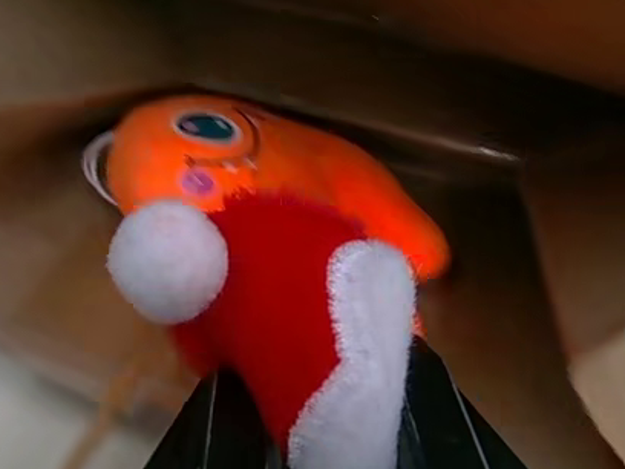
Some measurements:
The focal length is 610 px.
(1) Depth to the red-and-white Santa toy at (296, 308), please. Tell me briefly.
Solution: Roughly 6.9cm from the viewpoint.
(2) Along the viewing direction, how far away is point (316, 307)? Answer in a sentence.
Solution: It's about 6.8cm away.
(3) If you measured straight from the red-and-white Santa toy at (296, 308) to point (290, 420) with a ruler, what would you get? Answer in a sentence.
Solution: They're about 1.3cm apart.
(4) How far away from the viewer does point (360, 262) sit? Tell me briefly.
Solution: Maybe 7.3cm.
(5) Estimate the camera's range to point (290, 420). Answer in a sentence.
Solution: It's about 6.1cm away.
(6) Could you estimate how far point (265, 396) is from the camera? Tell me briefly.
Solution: 6.5cm from the camera.
